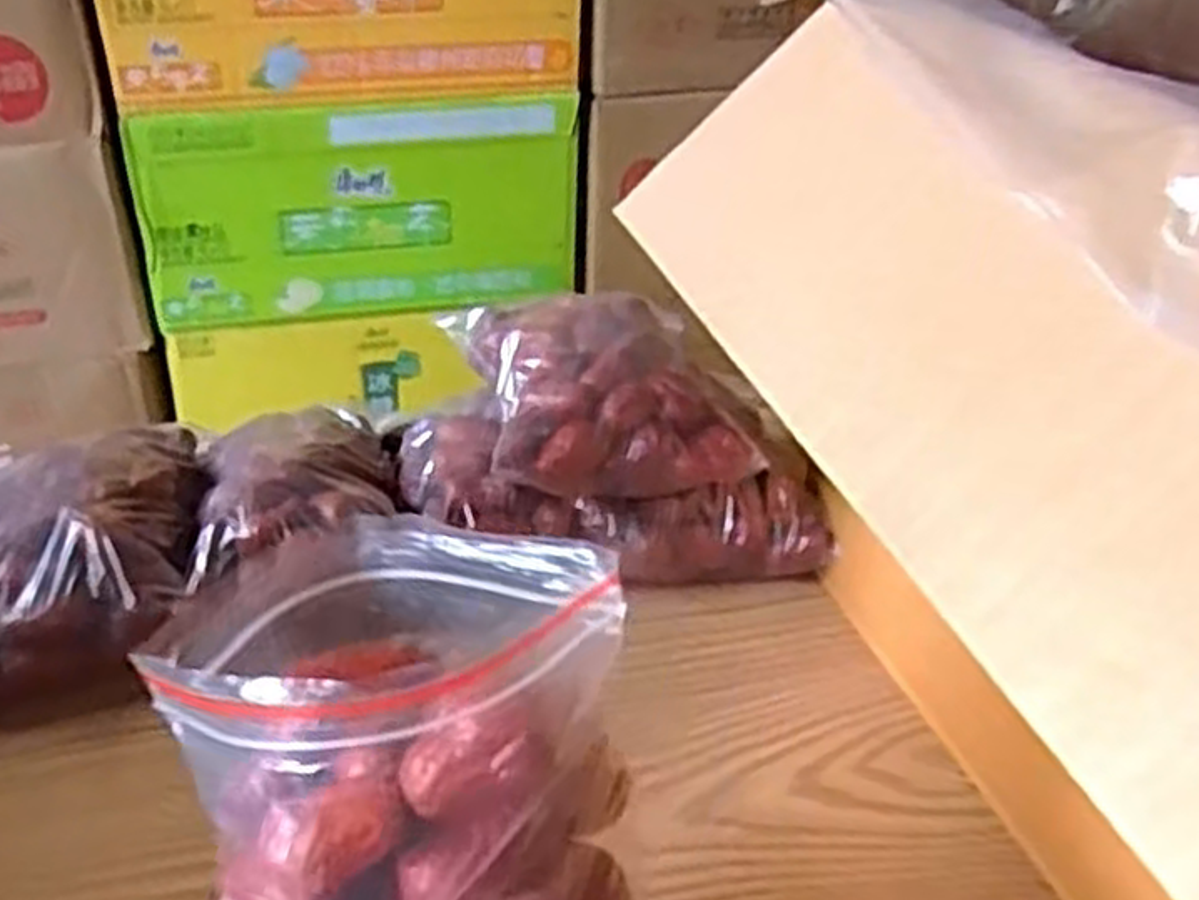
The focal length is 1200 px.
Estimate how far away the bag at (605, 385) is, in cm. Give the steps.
Edge pixels: (442, 321), (768, 467)
Real size: about 17.5 cm
Size in the image = sqrt((768 - 442)^2 + (467 - 321)^2) = 357 px
Distance = focal length * real size / size in the image = 1200 * 17.5 / 357 = 58.8 cm
